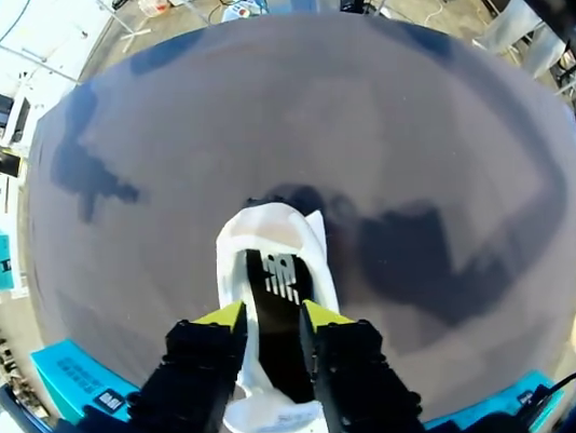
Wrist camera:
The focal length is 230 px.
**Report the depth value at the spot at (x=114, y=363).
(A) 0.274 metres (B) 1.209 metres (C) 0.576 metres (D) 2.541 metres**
(A)

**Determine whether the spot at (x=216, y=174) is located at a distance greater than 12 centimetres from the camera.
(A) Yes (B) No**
(A)

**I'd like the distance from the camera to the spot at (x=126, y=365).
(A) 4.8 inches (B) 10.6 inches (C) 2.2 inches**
(B)

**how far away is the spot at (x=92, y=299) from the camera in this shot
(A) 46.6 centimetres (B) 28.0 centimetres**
(B)

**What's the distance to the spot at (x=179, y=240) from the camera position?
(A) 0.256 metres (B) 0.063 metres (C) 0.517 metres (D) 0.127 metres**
(A)

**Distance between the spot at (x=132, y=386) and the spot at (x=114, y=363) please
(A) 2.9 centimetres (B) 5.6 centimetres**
(B)

